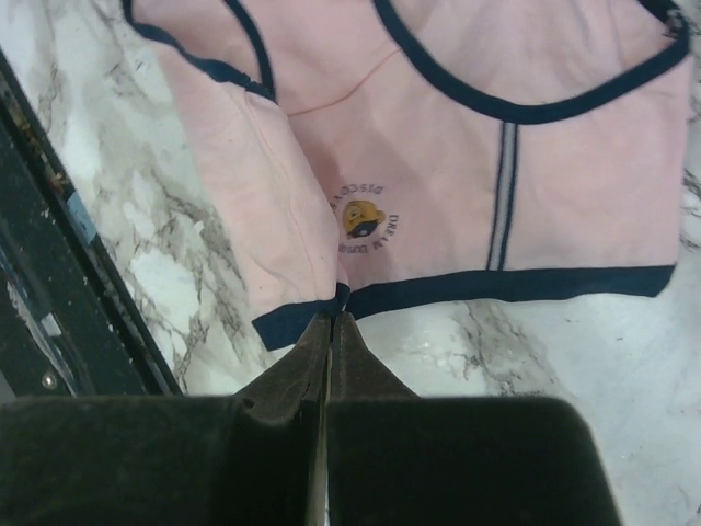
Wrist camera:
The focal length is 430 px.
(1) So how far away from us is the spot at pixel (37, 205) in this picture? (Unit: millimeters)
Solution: 290 millimeters
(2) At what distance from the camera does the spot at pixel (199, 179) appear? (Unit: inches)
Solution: 9.7 inches
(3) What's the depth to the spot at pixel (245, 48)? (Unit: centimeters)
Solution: 21.9 centimeters
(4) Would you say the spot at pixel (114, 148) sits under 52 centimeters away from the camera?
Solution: yes
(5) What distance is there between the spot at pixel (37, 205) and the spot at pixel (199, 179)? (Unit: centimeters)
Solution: 13.5 centimeters
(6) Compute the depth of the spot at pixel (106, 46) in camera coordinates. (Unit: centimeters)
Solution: 24.5 centimeters
